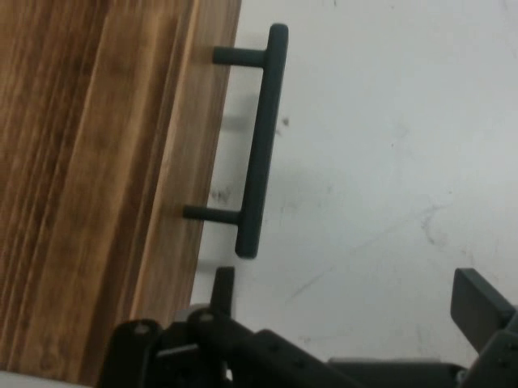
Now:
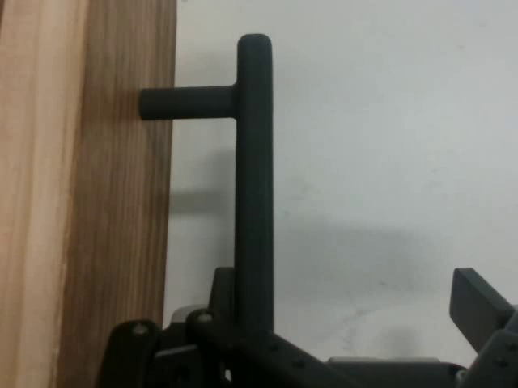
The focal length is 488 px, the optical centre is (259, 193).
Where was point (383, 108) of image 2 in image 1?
[461, 83]
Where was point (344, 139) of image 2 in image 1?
[433, 100]
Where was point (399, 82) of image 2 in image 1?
[474, 67]
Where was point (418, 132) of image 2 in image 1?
[483, 101]
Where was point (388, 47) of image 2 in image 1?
[469, 44]
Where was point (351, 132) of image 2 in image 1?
[438, 96]
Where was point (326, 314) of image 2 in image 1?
[410, 204]
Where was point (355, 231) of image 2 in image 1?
[434, 157]
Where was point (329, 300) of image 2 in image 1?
[412, 196]
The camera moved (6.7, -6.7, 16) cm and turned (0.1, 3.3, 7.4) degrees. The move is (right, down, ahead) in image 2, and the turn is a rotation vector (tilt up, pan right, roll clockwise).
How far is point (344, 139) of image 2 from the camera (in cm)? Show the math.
In image 1: (433, 100)
Lens distortion: small
Corrected for the turn = (433, 100) rotated by (-0.1, -3.3, -7.4) degrees = (389, 83)
Shift in y = 83 - 139 = -56 px
Pixels from centre = 83 - 193 = -110 px
Depth = (focal length * move down - pixels from centre * move ahead) / shift = (488 * (-6.7) - (-110) * 16) / (-56) = (-3269.6 - (-1760)) / (-56) = -1509.6 / (-56) = 27.0 cm
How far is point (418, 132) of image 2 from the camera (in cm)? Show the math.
In image 1: (483, 101)
Lens distortion: small
Corrected for the turn = (483, 101) rotated by (-0.1, -3.3, -7.4) degrees = (437, 78)
Shift in y = 78 - 132 = -54 px
Pixels from centre = 78 - 193 = -115 px
Depth = (focal length * move down - pixels from centre * move ahead) / shift = (488 * (-6.7) - (-115) * 16) / (-54) = (-3269.6 - (-1840)) / (-54) = -1429.6 / (-54) = 26.5 cm
